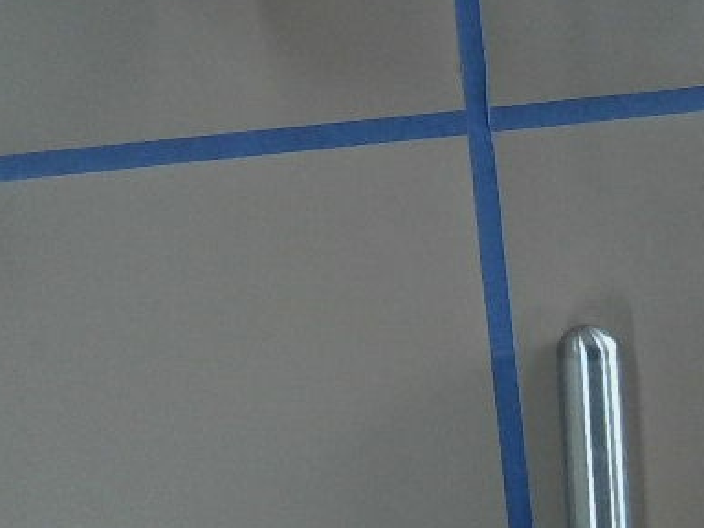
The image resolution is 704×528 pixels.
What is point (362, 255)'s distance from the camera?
1.091 ft

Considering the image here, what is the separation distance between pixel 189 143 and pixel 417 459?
15.1 centimetres

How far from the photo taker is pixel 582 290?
1.095ft

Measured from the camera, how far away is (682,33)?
0.33 m

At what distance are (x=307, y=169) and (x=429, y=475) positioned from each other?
129 mm

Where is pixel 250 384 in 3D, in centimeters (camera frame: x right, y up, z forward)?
(-3.9, -4.6, 33.4)

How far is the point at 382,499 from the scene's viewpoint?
1.103ft

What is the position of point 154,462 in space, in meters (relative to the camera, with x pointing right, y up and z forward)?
(-0.076, -0.077, 0.335)

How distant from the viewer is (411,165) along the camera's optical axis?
0.33 m

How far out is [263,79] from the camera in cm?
33.0

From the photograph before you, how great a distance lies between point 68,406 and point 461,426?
15.1 cm

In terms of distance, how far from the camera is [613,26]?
1.081 ft

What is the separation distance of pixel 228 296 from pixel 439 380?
0.09 metres

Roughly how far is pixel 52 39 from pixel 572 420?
247 mm

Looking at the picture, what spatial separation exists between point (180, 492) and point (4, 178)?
0.451 ft

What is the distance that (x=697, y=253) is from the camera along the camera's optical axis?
0.33m

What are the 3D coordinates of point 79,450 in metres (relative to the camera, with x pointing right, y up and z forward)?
(-0.104, -0.071, 0.334)

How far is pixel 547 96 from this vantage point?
0.33 m
